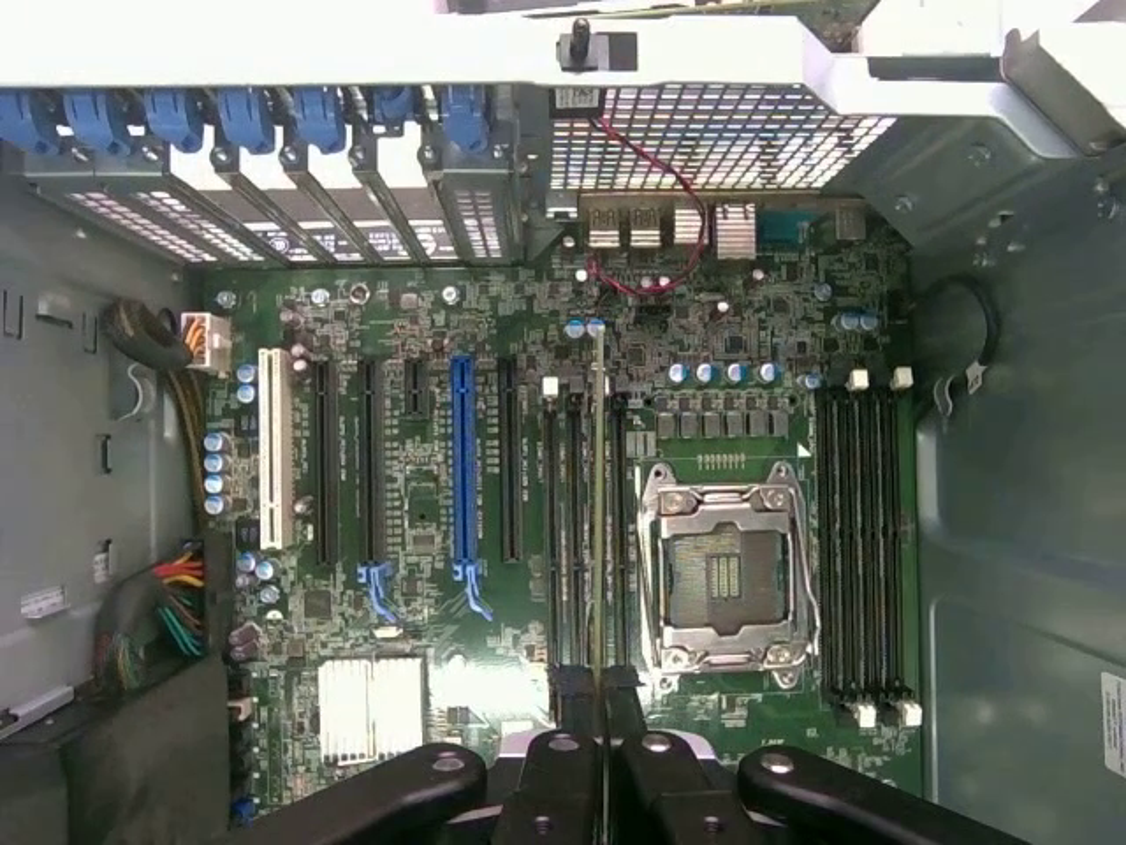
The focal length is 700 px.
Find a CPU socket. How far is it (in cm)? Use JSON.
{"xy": [729, 606], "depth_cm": 31.1}
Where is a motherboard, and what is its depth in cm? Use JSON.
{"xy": [412, 423], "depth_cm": 31.1}
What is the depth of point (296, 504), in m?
0.303
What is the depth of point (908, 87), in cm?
18.3
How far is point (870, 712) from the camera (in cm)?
29.7
